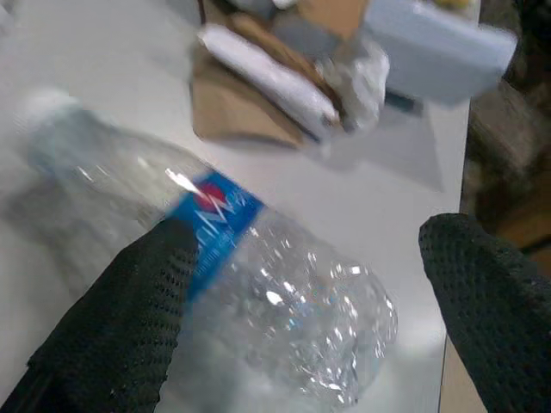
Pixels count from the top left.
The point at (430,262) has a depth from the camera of 9 cm.
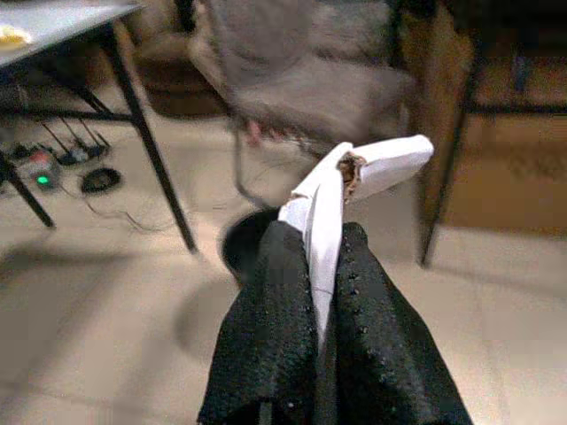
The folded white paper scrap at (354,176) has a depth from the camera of 9 cm.
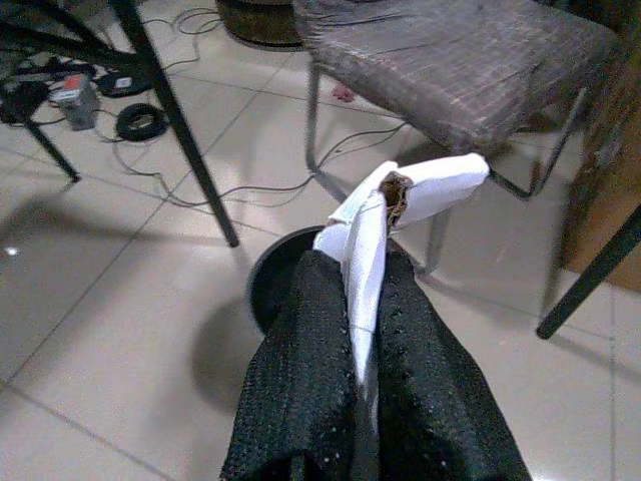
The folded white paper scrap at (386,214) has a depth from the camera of 8 cm.
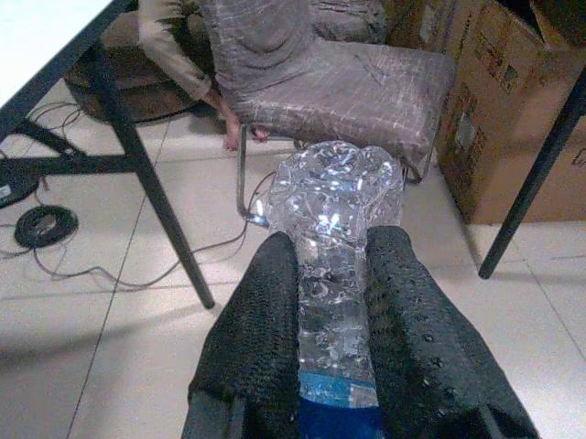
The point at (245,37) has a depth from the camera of 76 cm.
